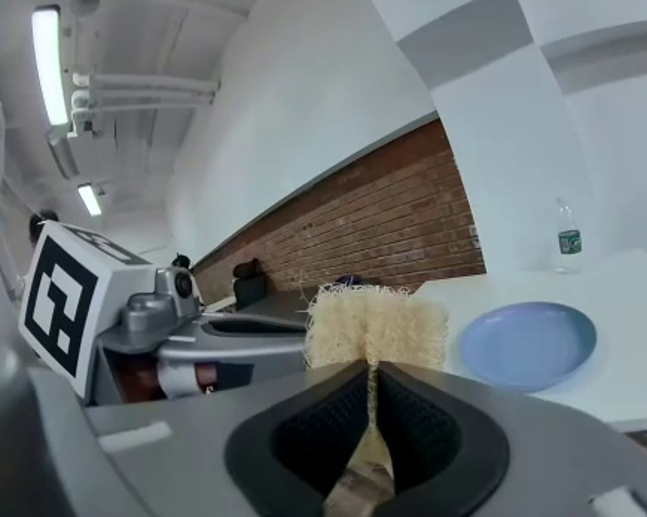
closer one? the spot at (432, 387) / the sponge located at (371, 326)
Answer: the spot at (432, 387)
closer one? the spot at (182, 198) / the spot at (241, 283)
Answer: the spot at (241, 283)
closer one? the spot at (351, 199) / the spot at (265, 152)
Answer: the spot at (351, 199)
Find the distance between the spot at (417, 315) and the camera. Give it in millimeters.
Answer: 108 millimetres
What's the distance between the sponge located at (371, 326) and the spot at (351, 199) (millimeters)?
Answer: 1213 millimetres
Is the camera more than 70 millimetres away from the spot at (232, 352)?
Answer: yes
